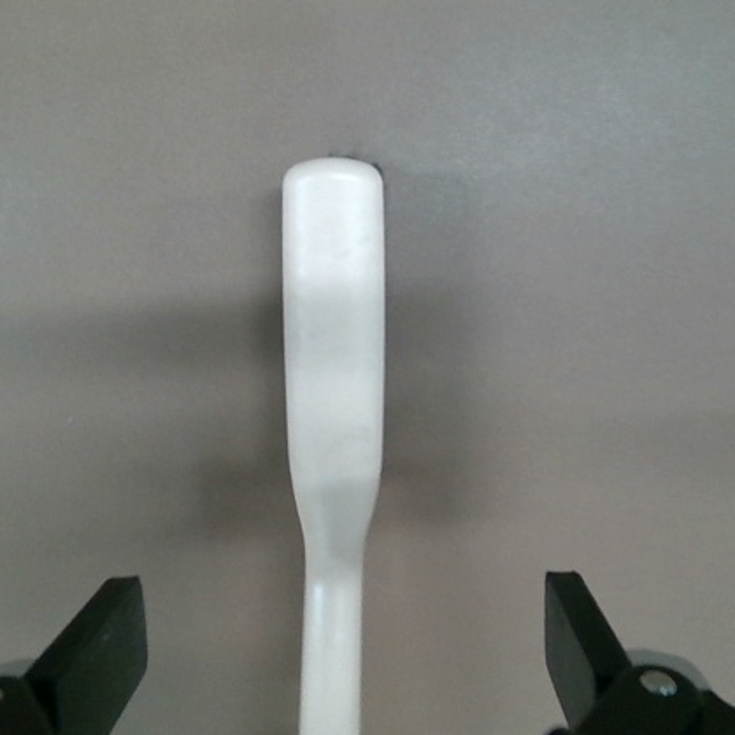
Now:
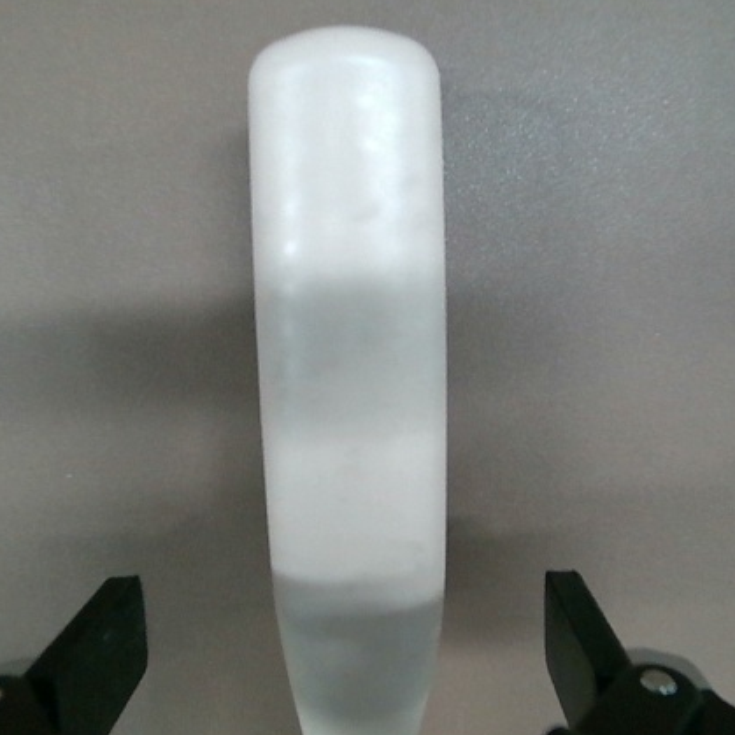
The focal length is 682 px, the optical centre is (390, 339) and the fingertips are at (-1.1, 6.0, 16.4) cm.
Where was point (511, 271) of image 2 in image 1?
[436, 278]
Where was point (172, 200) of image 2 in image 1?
[230, 232]
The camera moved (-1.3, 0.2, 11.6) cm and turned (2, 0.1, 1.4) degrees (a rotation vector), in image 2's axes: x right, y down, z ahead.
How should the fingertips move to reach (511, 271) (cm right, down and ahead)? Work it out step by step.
Same point in image 1: (436, 278)
Lens distortion: small
Corrected for the turn = (436, 278) rotated by (-2, -0.1, -1.4) degrees = (433, 301)
Parallax in x = 433 − 511 = -78 px
Pixels from centre = 433 − 390 = 43 px
Depth = (focal length × move right − pixels from centre × move ahead) ÷ parallax = (682 × (-1.3) − 43 × 11.6) ÷ (-78) = (-886.6 − 498.8) ÷ (-78) = -1385.4 ÷ (-78) = 17.8 cm
Right of the camera = (x − centre x) × depth ÷ focal length = (511 − 390) × 17.8 ÷ 682 = 3.2 cm
Down from the camera = (y − centre y) × depth ÷ focal length = (271 − 339) × 17.8 ÷ 682 = -1.8 cm
From the fingertips = (right, down, depth) − fingertips = (3.2, -1.8, 17.8) − (-1.1, 6.0, 16.4) = (4.3, -7.8, 1.4) cm
Between the fingers? no
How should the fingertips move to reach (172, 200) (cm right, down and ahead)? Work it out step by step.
Same point in image 1: (230, 232)
Lens distortion: small
Corrected for the turn = (230, 232) rotated by (-2, -0.1, -1.4) degrees = (227, 260)
Parallax in y = 260 − 200 = 60 px
Pixels from centre = 260 − 339 = -79 px
Depth = (focal length × move down − pixels from centre × move ahead) ÷ parallax = (682 × 0.2 − (-79) × 11.6) ÷ 60 = (136.4 − (-916.4)) ÷ 60 = 1052.8 ÷ 60 = 17.5 cm
Right of the camera = (x − centre x) × depth ÷ focal length = (172 − 390) × 17.5 ÷ 682 = -5.6 cm
Down from the camera = (y − centre y) × depth ÷ focal length = (200 − 339) × 17.5 ÷ 682 = -3.6 cm
From the fingertips = (right, down, depth) − fingertips = (-5.6, -3.6, 17.5) − (-1.1, 6.0, 16.4) = (-4.5, -9.6, 1.1) cm
Between the fingers? no
